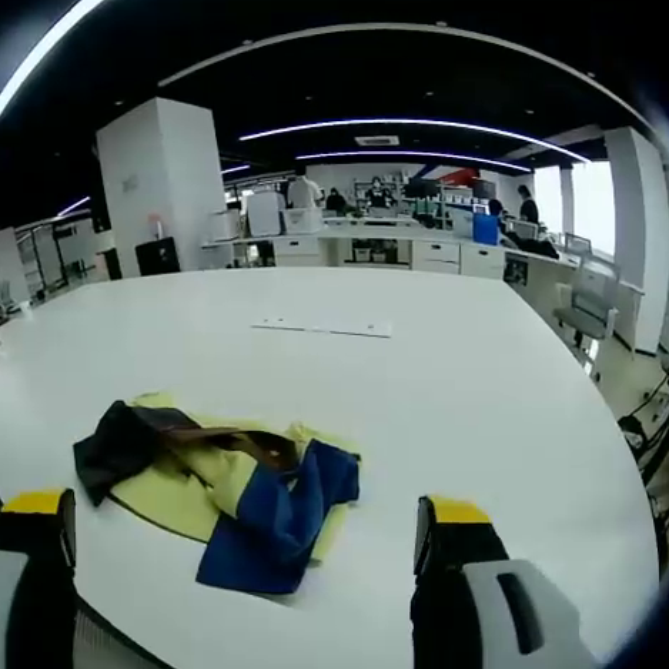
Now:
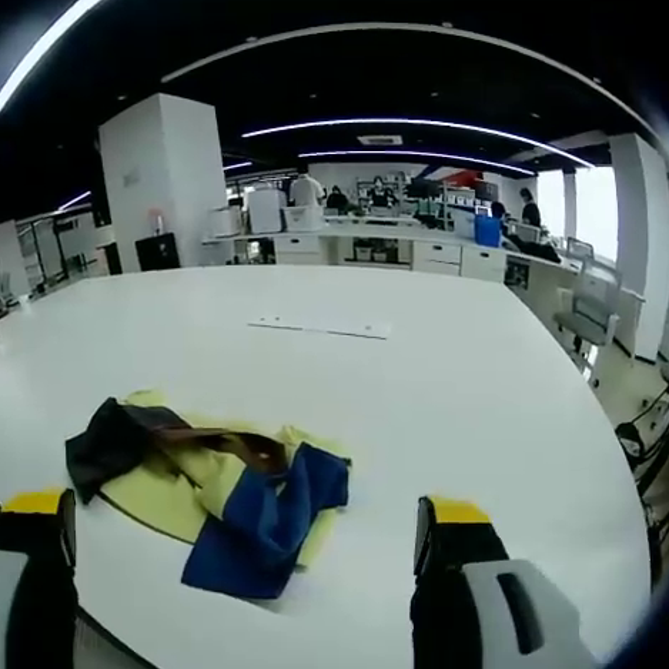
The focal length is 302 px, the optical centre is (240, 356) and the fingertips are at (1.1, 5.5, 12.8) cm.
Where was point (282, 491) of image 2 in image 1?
[294, 487]
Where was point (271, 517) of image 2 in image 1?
[286, 512]
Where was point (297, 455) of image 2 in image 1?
[308, 452]
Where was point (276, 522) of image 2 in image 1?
[290, 518]
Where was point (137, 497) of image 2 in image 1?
[148, 498]
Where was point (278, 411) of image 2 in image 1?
[285, 410]
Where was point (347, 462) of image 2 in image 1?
[356, 458]
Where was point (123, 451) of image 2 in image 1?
[132, 453]
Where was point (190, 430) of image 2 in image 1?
[200, 429]
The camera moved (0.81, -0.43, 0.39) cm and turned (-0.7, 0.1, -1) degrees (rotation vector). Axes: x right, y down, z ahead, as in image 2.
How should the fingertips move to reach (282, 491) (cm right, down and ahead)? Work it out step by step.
Match in image 1: (294, 487)
Lens distortion: small
Without the rotation = (294, 487) rotated by (0.7, -0.1, 1) degrees = (291, 484)
Disparity in x = 291 − 282 = 9 px, too small to triangulate
Estimated depth ≈ 24.0 cm
Right of the camera ≈ 3.6 cm
Down from the camera ≈ 11.7 cm
Offset = (right, down, depth) − fingertips = (3.6, 11.7, 24.0) − (1.1, 5.5, 12.8) = (2.5, 6.2, 11.2) cm
Is that point where the fingertips would close? no
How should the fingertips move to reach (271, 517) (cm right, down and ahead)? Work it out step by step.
Match in image 1: (286, 512)
Lens distortion: noticeable, but triangulation still works here
Without the rotation = (286, 512) rotated by (0.7, -0.1, 1) degrees = (282, 508)
Disparity in x = 282 − 271 = 11 px
Pixels from centre = 282 − 240 = 42 px
Depth = (focal length × move right − pixels from centre × move ahead) ÷ disparity = (302 × 0.81 − 42 × 0.39) ÷ 11 = (244.62 − 16.38) ÷ 11 = 228.24 ÷ 11 = 20.7 cm
Right of the camera ≈ 2.4 cm
Down from the camera ≈ 12.3 cm
Offset = (right, down, depth) − fingertips = (2.4, 12.3, 20.7) − (1.1, 5.5, 12.8) = (1.3, 6.8, 7.9) cm
Is that point where the fingertips would close? no
